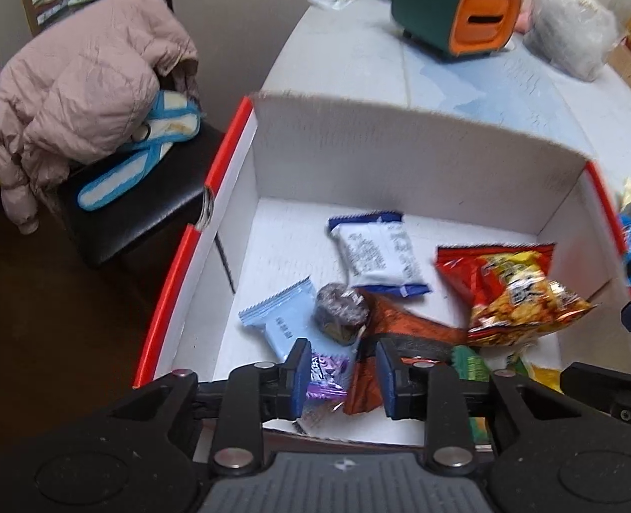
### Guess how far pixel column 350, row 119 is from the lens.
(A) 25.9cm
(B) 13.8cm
(A) 25.9cm

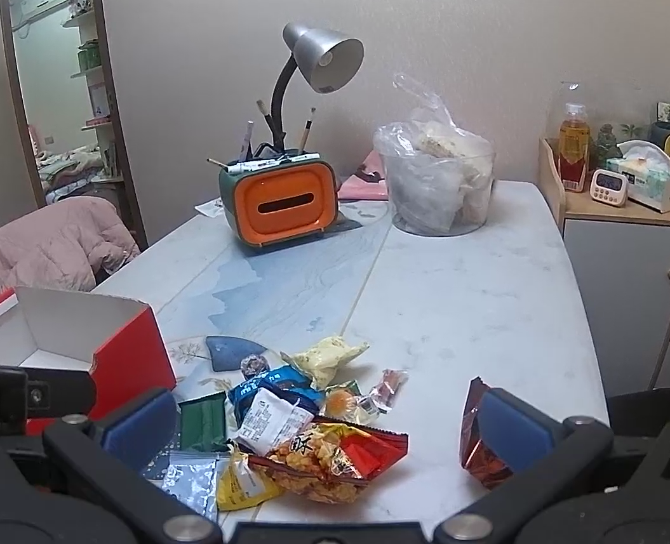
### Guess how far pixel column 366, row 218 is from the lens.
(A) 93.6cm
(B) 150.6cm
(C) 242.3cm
(A) 93.6cm

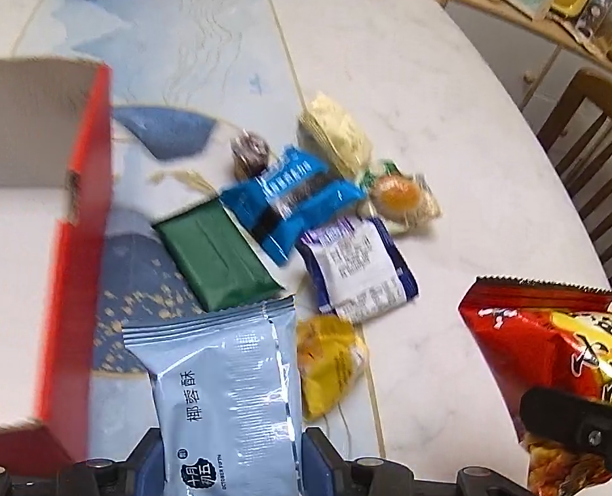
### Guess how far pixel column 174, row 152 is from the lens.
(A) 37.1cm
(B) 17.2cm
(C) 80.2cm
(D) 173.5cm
(A) 37.1cm

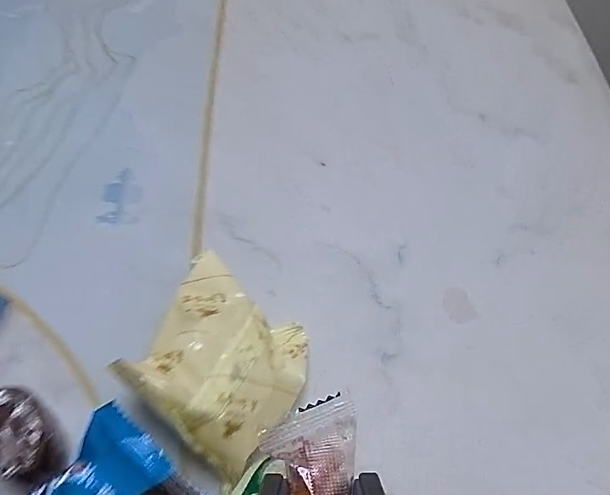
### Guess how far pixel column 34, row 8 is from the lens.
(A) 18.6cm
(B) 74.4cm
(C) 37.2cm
(C) 37.2cm

